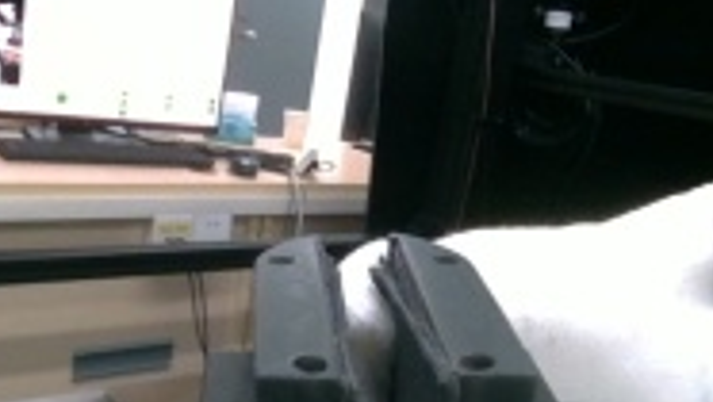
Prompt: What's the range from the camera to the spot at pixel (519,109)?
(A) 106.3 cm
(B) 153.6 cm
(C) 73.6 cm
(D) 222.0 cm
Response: (B) 153.6 cm

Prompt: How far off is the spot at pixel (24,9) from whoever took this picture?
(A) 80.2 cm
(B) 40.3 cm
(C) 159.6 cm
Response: (C) 159.6 cm

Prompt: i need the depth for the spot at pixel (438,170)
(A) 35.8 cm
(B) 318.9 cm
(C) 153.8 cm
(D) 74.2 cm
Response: (C) 153.8 cm

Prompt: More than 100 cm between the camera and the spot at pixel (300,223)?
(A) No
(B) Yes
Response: (B) Yes

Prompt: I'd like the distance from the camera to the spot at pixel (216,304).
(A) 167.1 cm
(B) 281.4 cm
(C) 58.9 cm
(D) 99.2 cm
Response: (A) 167.1 cm

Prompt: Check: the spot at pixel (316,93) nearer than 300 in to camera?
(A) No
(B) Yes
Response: (B) Yes

